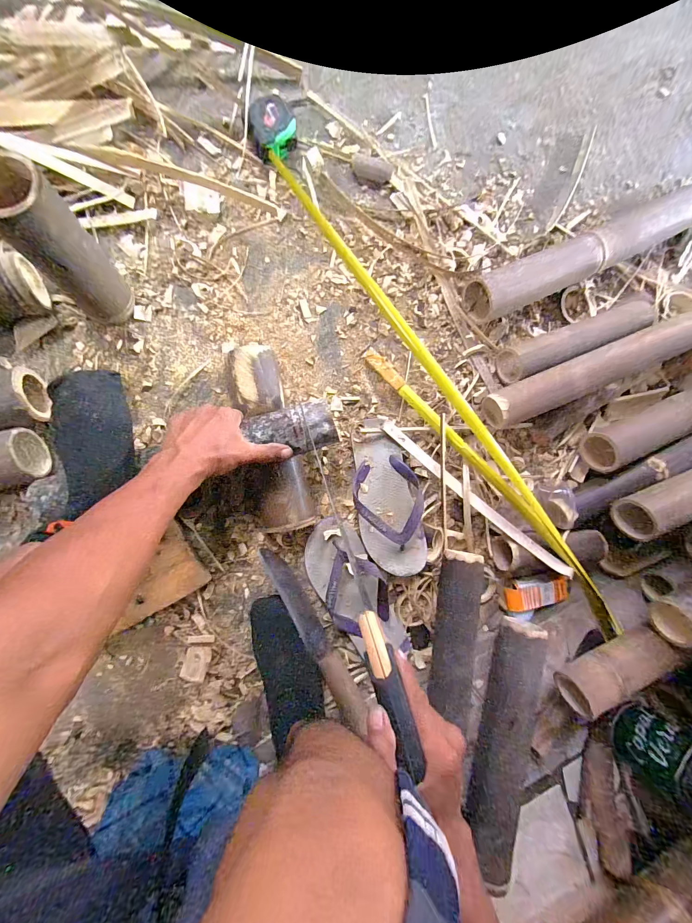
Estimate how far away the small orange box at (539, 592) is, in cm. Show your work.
Edge pixels: (502, 599), (569, 592)
Actual size parallel to the image plane ≈ 12.1 cm
Size in the image = √((569 − 502)² + (599 − 592)²) = 67 px
Focal length ≈ 340 px
Distance = focal length × actual size ÷ size in the image = 340 × 12.1 ÷ 67 = 61.4 cm
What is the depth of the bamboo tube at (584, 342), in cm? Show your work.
Edge pixels: (496, 370), (654, 306)
Actual size parallel to the image plane ≈ 31.6 cm
Size in the image = √((654 − 496)² + (370 − 306)²) = 170 px
Distance = focal length × actual size ÷ size in the image = 340 × 31.6 ÷ 170 = 63.2 cm
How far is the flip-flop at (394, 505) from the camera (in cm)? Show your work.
Edge pixels: (376, 434), (406, 578)
Actual size parallel to the image plane ≈ 24.0 cm
Size in the image = √((406 − 376)² + (578 − 434)²) = 147 px
Distance = focal length × actual size ÷ size in the image = 340 × 24.0 ÷ 147 = 55.5 cm
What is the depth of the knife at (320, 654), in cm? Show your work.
Edge pixels: (267, 548), (365, 737)
Actual size parallel to the image plane ≈ 32.7 cm
Size in the image = √((365 − 267)² + (737 − 548)²) = 213 px
Distance = focal length × actual size ÷ size in the image = 340 × 32.7 ÷ 213 = 52.2 cm
